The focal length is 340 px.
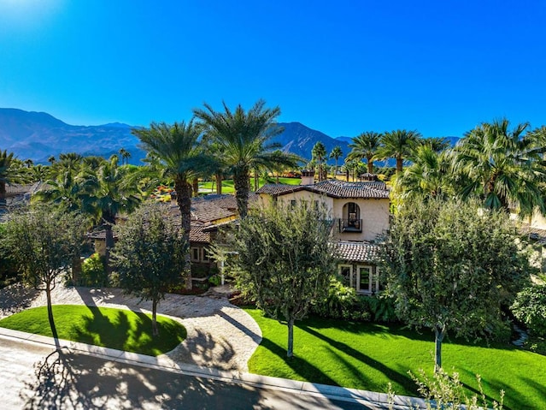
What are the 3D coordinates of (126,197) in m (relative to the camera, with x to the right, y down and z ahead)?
(-10.90, -0.58, 25.48)

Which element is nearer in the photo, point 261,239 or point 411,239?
point 411,239

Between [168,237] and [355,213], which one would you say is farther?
[355,213]

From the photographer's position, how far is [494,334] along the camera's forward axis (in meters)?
15.5

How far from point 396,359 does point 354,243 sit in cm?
1001

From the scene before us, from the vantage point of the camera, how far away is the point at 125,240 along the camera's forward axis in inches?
621

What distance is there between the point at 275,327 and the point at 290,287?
479 centimetres

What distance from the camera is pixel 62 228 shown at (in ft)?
56.9

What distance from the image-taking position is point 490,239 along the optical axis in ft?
34.9

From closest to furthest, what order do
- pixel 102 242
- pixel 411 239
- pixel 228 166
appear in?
pixel 411 239
pixel 228 166
pixel 102 242

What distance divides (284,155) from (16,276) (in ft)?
65.0

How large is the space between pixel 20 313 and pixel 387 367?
19.4m

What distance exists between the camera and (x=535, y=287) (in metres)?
15.6

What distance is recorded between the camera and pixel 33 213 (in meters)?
17.3

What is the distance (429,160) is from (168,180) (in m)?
17.7

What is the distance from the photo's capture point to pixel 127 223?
1610 centimetres

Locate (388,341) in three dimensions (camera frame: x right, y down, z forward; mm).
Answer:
(5142, 6057, 15250)

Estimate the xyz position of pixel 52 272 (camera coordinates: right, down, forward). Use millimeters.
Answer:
(-11047, 3381, 17110)

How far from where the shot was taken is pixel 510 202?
1728cm

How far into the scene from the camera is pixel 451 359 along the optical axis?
13588 millimetres

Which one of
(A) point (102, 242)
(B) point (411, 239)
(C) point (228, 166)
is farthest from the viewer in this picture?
(A) point (102, 242)

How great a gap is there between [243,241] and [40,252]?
1039cm

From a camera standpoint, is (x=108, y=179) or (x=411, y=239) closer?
(x=411, y=239)
